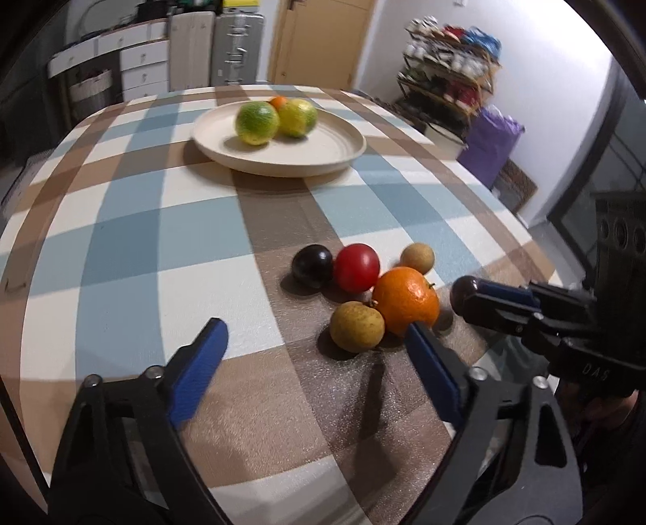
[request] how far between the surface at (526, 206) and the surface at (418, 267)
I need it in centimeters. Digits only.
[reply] 154
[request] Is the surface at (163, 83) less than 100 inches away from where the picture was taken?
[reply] yes
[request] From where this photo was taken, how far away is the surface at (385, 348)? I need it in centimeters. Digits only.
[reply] 13
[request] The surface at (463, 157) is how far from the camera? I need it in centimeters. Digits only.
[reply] 118
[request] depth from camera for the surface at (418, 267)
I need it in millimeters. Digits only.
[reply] 159
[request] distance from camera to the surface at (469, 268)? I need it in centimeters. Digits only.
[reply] 20
